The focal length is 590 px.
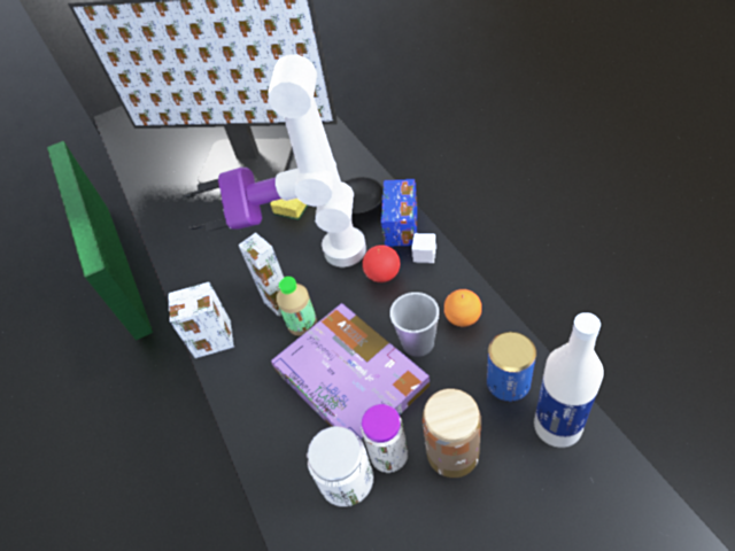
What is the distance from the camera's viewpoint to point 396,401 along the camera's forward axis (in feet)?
3.262

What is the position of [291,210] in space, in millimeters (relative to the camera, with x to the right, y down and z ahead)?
(-171, -145, 1328)

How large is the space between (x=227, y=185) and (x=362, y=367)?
0.430 metres

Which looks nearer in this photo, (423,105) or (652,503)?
(652,503)

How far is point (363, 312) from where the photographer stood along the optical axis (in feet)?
3.813

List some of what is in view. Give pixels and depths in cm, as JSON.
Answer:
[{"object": "bottle", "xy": [295, 307], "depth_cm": 107.8}, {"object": "jar", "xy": [385, 437], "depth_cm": 85.9}]

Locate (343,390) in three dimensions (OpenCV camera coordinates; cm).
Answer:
(-4.1, 19.9, 101.9)

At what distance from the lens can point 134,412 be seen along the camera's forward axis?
1.923 m

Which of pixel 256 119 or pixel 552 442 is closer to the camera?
pixel 552 442

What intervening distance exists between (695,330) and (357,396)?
1339 millimetres

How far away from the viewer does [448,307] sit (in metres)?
1.083

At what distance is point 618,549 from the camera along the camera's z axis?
0.846 meters

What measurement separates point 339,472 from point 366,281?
1.483 feet

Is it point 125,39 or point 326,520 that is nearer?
point 326,520

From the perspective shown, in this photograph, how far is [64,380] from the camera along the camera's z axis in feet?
6.684

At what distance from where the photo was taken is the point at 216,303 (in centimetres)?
110.7

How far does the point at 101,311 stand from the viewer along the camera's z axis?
2210mm

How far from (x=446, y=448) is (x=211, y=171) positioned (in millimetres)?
952
